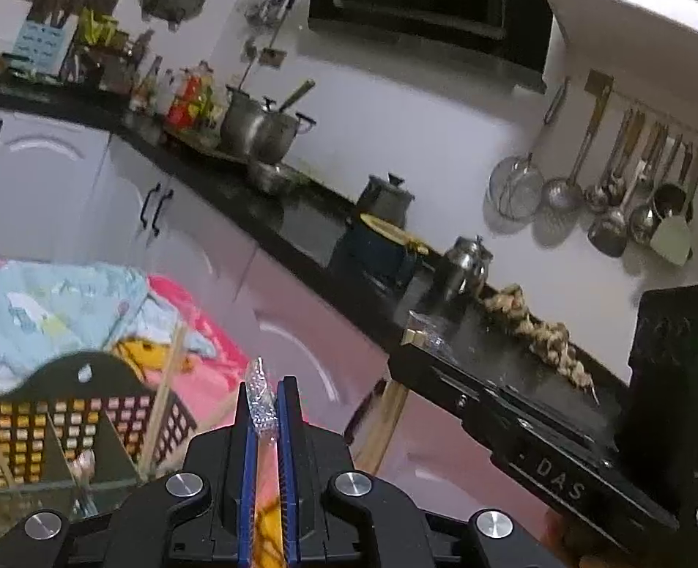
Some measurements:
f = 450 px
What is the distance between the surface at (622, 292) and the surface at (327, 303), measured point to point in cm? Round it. 73 cm
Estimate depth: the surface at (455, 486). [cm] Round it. 58 cm
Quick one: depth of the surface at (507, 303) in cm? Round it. 93 cm
